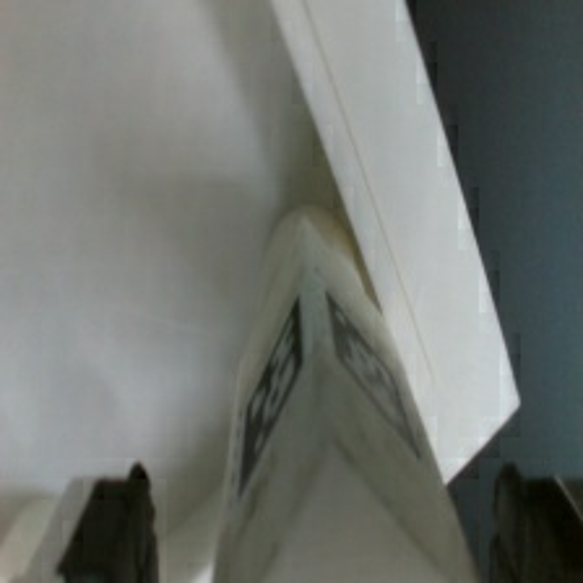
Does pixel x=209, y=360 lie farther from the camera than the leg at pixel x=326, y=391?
yes
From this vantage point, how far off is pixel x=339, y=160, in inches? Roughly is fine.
4 inches
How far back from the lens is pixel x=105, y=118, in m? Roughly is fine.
0.13 metres
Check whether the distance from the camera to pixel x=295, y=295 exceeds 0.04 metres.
yes
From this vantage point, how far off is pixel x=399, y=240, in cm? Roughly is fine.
11 centimetres
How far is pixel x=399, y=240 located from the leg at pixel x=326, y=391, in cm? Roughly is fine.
6 centimetres
